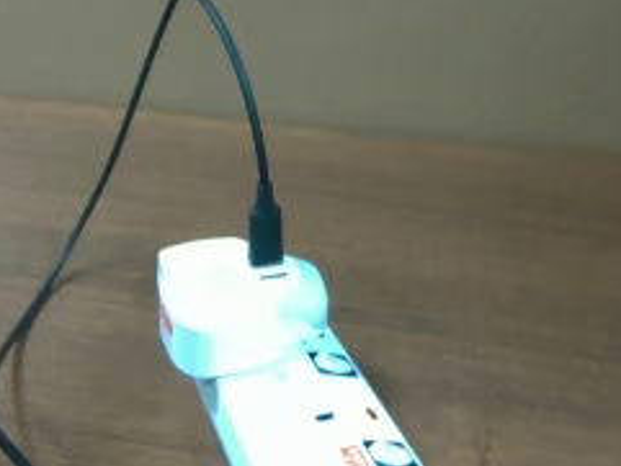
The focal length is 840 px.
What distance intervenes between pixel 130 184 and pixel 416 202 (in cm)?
18.7

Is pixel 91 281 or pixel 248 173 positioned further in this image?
pixel 248 173

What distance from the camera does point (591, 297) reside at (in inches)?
18.66

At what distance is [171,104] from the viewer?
2.126 feet

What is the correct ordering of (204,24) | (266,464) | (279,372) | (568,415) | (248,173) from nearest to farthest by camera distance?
(266,464)
(279,372)
(568,415)
(248,173)
(204,24)

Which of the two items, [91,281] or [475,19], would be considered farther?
[475,19]

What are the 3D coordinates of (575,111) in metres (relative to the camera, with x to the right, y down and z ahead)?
(0.199, -0.092, 0.631)

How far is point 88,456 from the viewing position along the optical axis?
0.344 meters

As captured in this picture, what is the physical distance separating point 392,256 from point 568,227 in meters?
0.124

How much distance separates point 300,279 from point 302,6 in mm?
304

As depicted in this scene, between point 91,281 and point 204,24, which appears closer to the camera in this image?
point 91,281

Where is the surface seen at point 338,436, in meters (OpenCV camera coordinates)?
(0.010, 0.077, 0.332)

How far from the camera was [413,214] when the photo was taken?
0.538 metres

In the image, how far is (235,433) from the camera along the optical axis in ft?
1.097

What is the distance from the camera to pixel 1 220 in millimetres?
490

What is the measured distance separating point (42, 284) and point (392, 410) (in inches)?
7.63

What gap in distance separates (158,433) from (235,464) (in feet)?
0.131

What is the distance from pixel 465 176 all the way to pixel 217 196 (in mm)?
177

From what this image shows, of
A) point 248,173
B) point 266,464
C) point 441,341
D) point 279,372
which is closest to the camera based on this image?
point 266,464

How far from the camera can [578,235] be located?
53.2 centimetres

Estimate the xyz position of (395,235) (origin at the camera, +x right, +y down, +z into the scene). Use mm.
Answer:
(51, 1, 514)

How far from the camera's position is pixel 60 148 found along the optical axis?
0.576 m

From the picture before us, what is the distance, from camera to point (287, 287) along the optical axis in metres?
0.354
